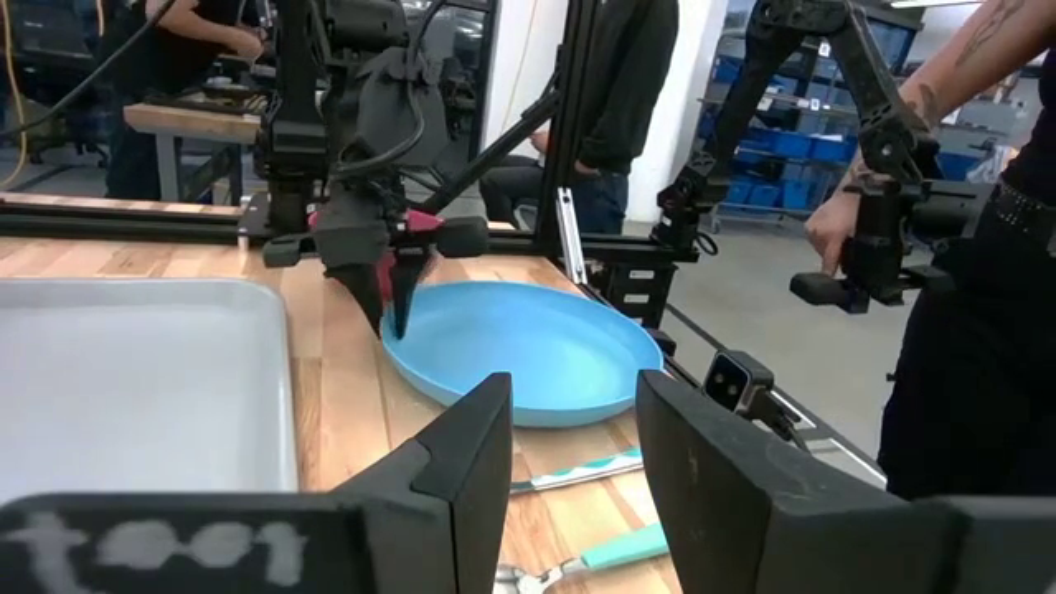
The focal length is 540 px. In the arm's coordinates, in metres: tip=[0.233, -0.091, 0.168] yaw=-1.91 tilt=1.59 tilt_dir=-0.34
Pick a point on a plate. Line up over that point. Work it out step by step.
Plate: at (528, 357)
Spot straight below the gripper: below the image
Offset right in the image ≈ 0.011 m
Offset up in the image ≈ 0.369 m
Image right, in the arm's axes = (cos(yaw), sin(yaw)) = (cos(-1.91), sin(-1.91)) = (-0.333, -0.943)
Image up, in the arm's axes = (-sin(yaw), cos(yaw)) = (0.943, -0.333)
Move = offset right × image right + offset up × image up = 0.011 × (-0.333, -0.943) + 0.369 × (0.943, -0.333) = (0.344, -0.133) m
Target = tip + move = (0.233, -0.091) + (0.344, -0.133) = (0.577, -0.224) m
Length of the move = √(0.344² + (-0.133)²) = 0.369 m
Already lined up (within 0.02 m)? 0.369 ≥ 0.02, so no
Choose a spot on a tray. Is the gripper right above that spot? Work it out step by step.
Tray: at (134, 380)
Spot straight below the gripper: below the image
Offset right in the image ≈ -0.277 m
Offset up in the image ≈ 0.248 m
Image right, in the arm's axes = (cos(yaw), sin(yaw)) = (cos(-1.91), sin(-1.91)) = (-0.333, -0.943)
Image up, in the arm's axes = (-sin(yaw), cos(yaw)) = (0.943, -0.333)
Move = offset right × image right + offset up × image up = -0.277 × (-0.333, -0.943) + 0.248 × (0.943, -0.333) = (0.326, 0.179) m
Target = tip + move = (0.233, -0.091) + (0.326, 0.179) = (0.559, 0.088) m
Length of the move = √(0.326² + 0.179²) = 0.372 m
Lined up (within 0.02 m)? 0.372 ≥ 0.02, so no
